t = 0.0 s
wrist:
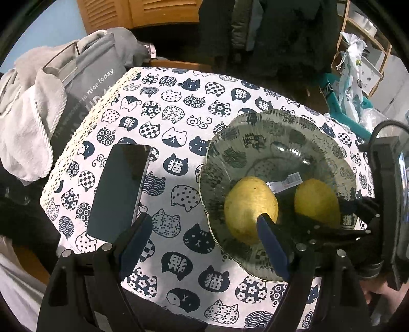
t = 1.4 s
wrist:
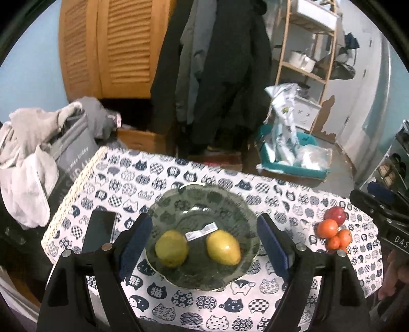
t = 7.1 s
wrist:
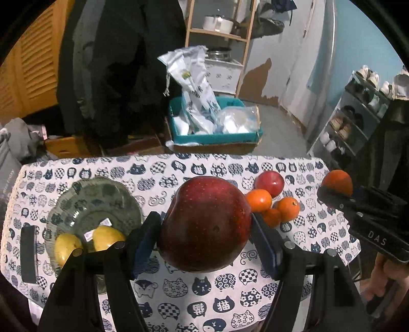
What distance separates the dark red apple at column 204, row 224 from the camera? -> 0.081 m.
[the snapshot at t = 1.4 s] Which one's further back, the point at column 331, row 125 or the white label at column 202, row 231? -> The point at column 331, row 125.
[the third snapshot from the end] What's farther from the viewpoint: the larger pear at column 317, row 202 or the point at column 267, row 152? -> The point at column 267, row 152.
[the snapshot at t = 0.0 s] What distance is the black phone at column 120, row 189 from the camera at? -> 0.204 m.
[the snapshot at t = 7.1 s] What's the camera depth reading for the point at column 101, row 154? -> 0.789 m.
